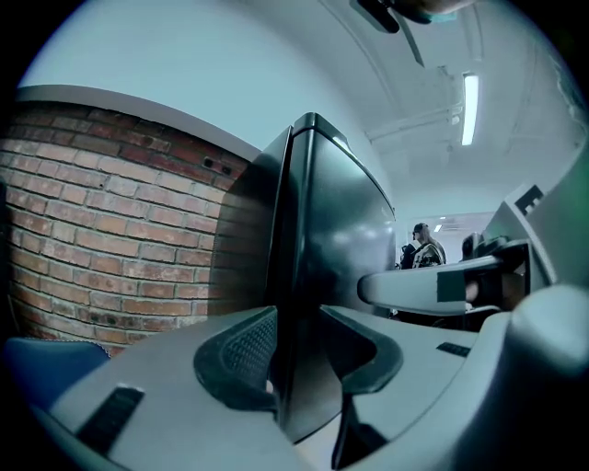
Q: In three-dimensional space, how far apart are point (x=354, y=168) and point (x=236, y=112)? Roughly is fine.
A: Close to 51 centimeters.
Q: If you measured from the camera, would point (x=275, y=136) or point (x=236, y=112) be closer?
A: Point (x=236, y=112) is nearer.
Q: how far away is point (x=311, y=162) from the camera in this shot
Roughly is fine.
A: Close to 13 centimeters.
